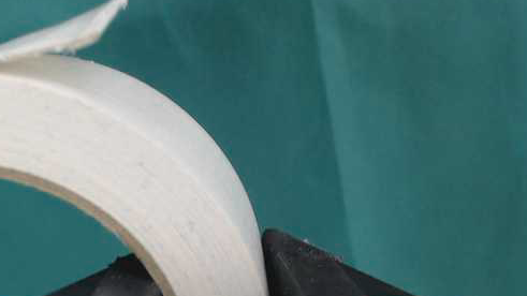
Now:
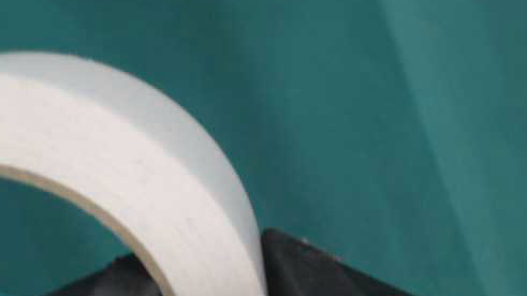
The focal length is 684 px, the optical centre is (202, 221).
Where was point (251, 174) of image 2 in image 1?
hidden
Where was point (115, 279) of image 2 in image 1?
on the gripper
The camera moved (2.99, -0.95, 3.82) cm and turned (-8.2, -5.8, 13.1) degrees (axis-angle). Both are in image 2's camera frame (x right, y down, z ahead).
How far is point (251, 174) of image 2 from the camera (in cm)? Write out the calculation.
In image 1: hidden, so can't triangulate
Estimated depth ≈ 26.8 cm
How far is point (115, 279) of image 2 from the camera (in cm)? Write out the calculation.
In image 1: it moves with the camera, so can't triangulate
Estimated depth ≈ 11.0 cm
